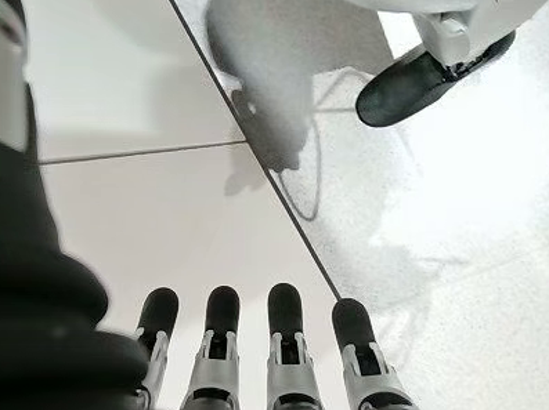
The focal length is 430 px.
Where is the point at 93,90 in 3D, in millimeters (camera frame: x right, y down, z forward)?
(-124, -78, 293)

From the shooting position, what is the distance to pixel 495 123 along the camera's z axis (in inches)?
22.70

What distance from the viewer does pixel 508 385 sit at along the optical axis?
0.63 m

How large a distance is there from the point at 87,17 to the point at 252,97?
0.31 metres

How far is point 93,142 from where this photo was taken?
26.5 cm

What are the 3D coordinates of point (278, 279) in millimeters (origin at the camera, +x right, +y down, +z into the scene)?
(4, 73, 421)

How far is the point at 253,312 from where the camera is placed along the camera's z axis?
34.4cm

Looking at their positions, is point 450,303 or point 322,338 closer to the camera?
point 322,338

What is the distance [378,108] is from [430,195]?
139 millimetres

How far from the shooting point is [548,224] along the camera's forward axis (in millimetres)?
587

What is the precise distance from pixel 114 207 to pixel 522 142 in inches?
20.33

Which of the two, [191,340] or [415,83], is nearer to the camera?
[191,340]

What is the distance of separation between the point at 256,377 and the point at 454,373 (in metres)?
0.45

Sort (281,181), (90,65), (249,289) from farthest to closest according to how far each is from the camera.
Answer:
(281,181) → (249,289) → (90,65)

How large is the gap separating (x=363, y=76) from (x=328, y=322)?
0.32 meters

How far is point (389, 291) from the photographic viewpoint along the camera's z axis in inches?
25.09

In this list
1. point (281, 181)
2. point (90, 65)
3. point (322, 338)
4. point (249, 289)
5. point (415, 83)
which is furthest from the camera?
point (281, 181)

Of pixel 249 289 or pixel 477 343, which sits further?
pixel 477 343

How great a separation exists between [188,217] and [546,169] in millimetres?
469

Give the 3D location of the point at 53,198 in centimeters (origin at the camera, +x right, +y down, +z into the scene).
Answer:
(-11.1, -0.3, 21.2)

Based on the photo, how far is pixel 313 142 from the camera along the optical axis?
61.9 centimetres

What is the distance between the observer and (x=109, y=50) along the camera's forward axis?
34.1 cm

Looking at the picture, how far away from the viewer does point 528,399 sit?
63.1 centimetres
